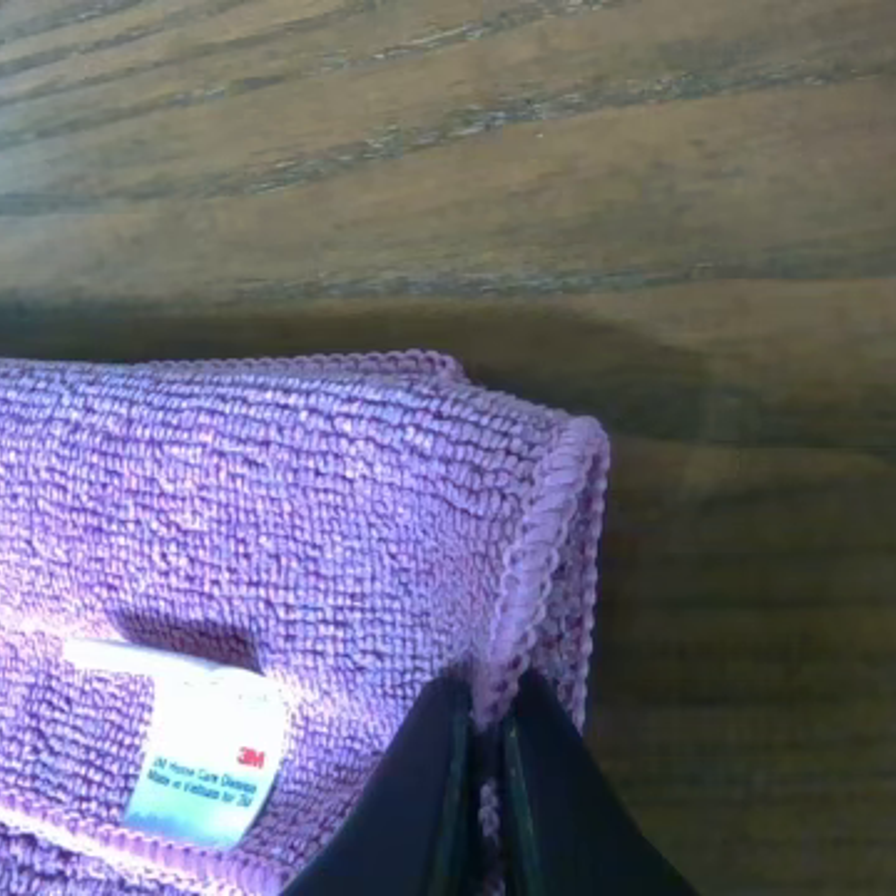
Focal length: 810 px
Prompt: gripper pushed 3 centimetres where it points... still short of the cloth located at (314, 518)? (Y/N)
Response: N

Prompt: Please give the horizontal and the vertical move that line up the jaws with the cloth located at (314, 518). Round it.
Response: I'd say 2 centimetres to the left and 2 centimetres up.

